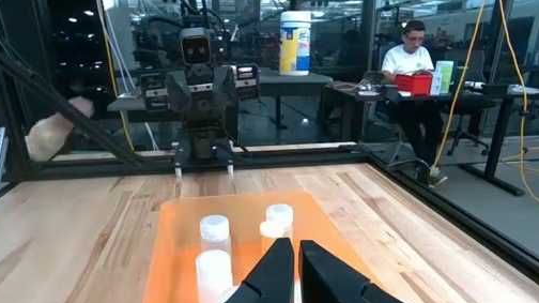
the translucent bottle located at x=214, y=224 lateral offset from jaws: 7 centimetres left
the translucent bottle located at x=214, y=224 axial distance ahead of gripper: 25 centimetres
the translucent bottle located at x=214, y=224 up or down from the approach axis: down
